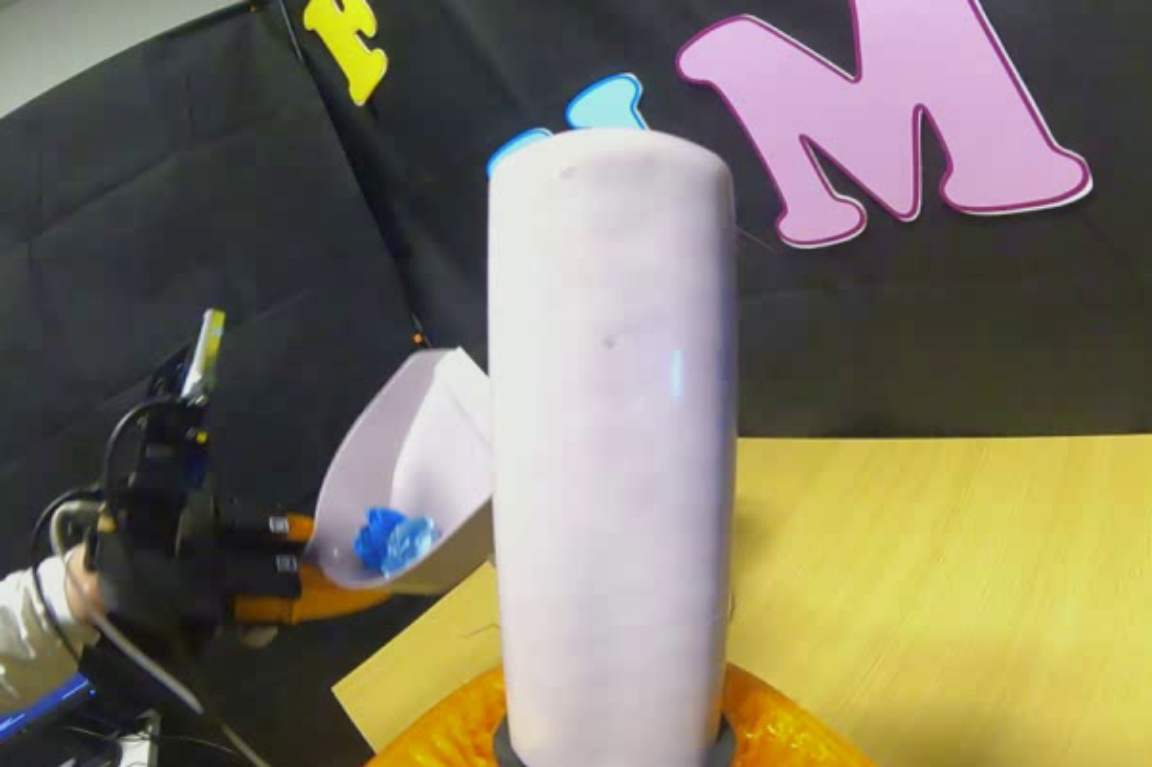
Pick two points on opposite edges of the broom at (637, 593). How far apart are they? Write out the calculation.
Physical span ≈ 3.6 cm
Opposite edges: (498, 593), (728, 593)
Span in the image = 728 - 498 = 230 px
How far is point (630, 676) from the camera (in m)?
0.087
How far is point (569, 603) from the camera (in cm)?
8.6
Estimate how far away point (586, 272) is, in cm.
8.2
